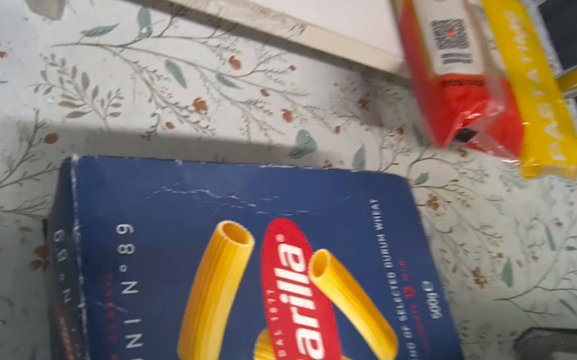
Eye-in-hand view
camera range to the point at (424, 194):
402 mm.
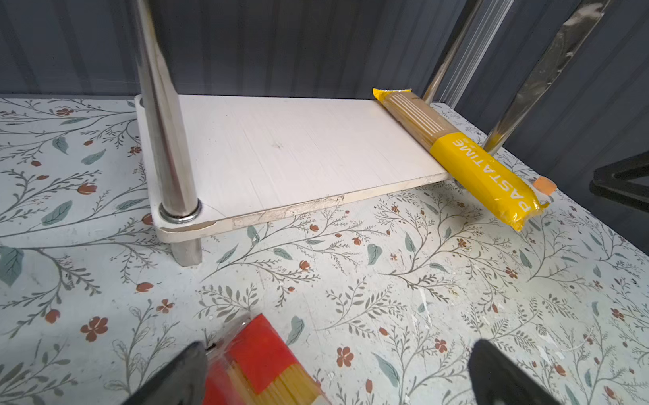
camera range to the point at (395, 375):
235 mm.
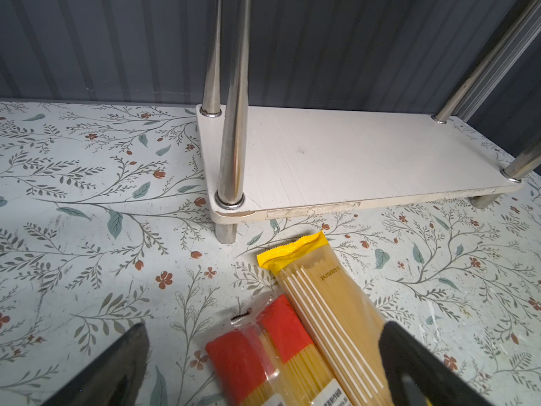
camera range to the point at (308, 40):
483 mm.
